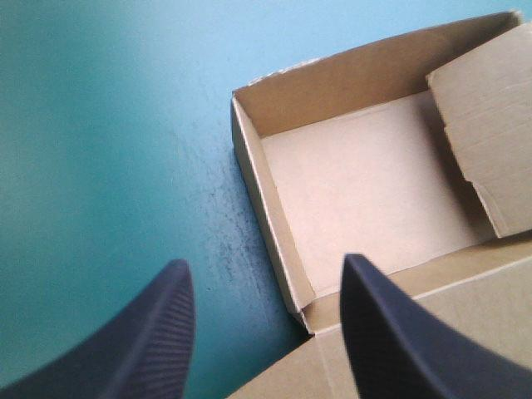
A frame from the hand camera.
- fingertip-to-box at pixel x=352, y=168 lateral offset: 3.9 inches to the right
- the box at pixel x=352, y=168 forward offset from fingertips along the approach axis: 12.6 inches
